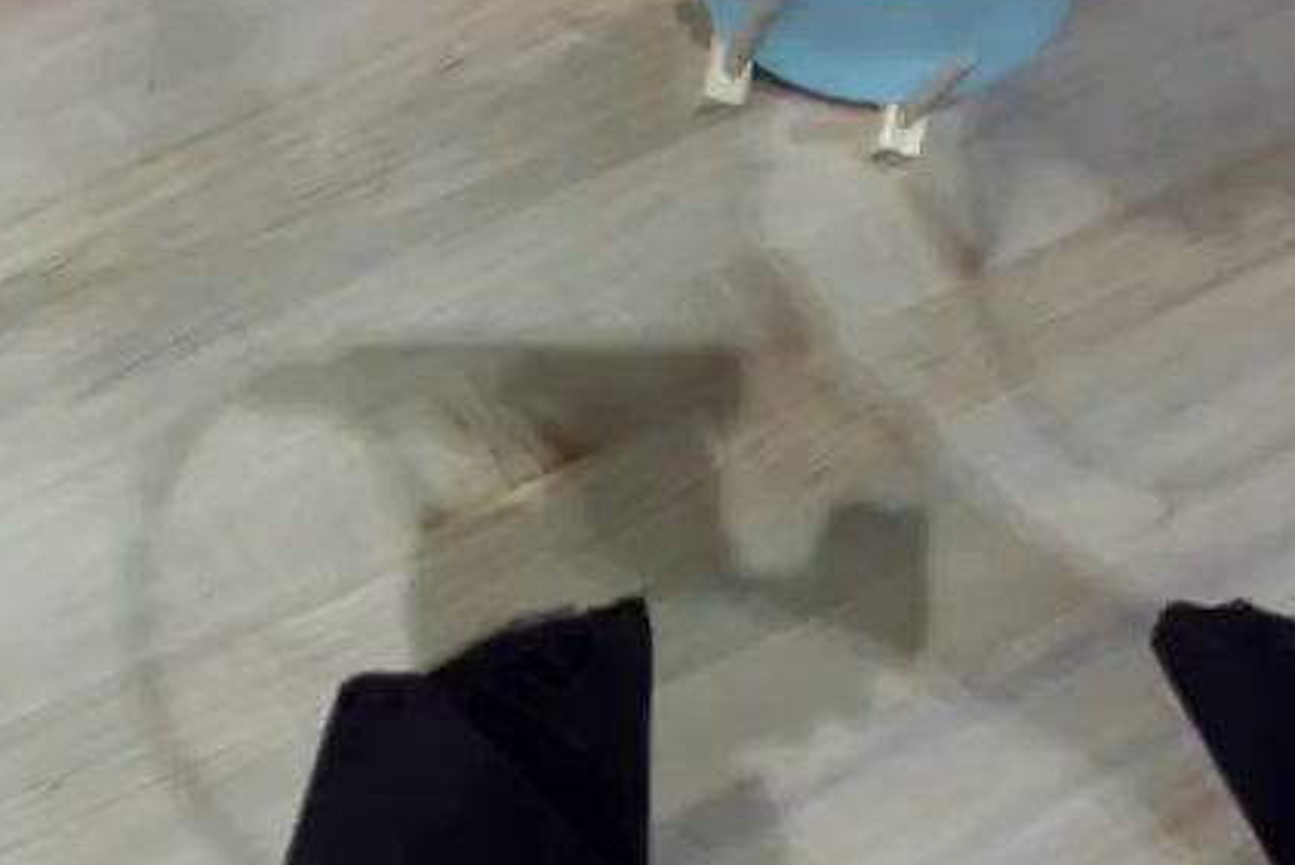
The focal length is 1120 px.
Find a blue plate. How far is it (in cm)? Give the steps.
Position in the image: (856, 41)
Endpoints: (760, 52), (1052, 34)
Span in the image = √((1052 − 760)² + (52 − 34)²) = 293 px
True span ≈ 9.7 cm
Distance = focal length × true span ÷ span in the image = 1120 × 9.7 ÷ 293 = 37.1 cm
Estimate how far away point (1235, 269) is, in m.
0.452
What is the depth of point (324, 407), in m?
0.401
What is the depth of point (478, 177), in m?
0.405
